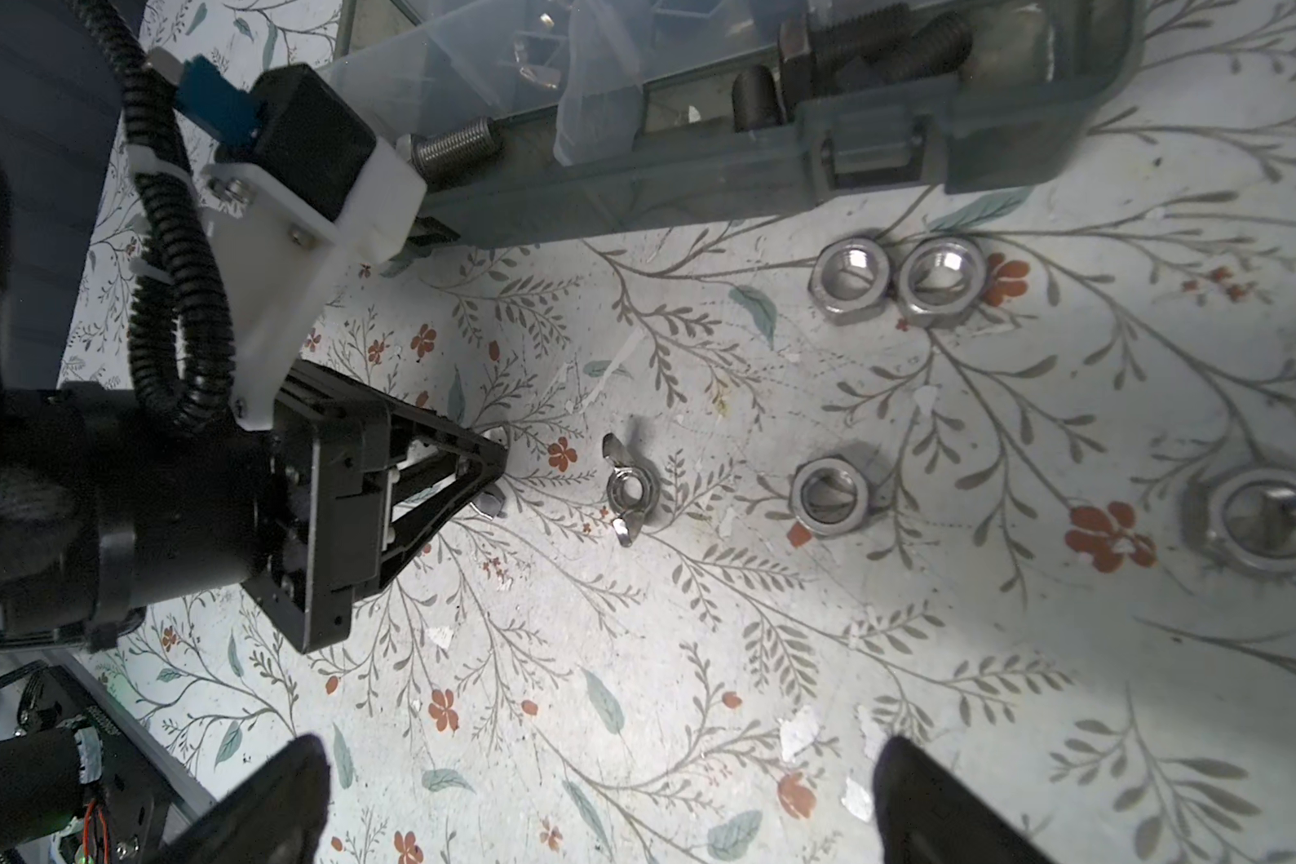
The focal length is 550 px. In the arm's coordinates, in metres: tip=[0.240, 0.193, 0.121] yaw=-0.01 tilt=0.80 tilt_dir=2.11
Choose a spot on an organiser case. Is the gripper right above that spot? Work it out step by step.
Organiser case: pixel (992, 157)
Where the gripper would land: (749, 663)
Offset right in the picture ≈ 0.082 m
Offset up in the picture ≈ 0.133 m
Picture right, in the arm's axes = (cos(yaw), sin(yaw)) = (cos(-0.01), sin(-0.01)) = (1.000, -0.010)
Picture up, in the arm's axes = (-sin(yaw), cos(yaw)) = (0.010, 1.000)
Move = offset right × picture right + offset up × picture up = 0.082 × (1.000, -0.010) + 0.133 × (0.010, 1.000) = (0.083, 0.132) m
New position = tip + move = (0.240, 0.193) + (0.083, 0.132) = (0.323, 0.325) m
Distance to move = √(0.083² + 0.132²) = 0.156 m
Lined up (within 0.02 m)? 0.156 ≥ 0.02, so no
